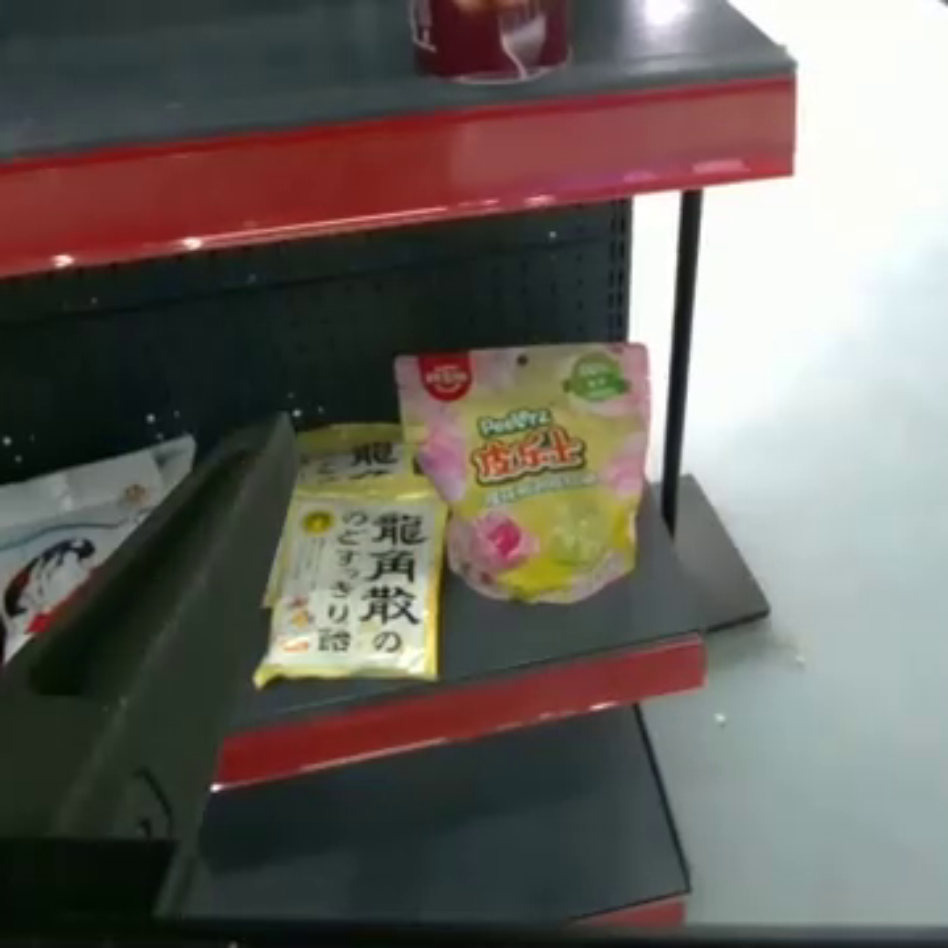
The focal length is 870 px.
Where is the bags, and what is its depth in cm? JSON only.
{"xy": [520, 475], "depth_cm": 62.9}
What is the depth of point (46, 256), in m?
0.320
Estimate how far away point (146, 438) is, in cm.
78.9
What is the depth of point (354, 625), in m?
0.654
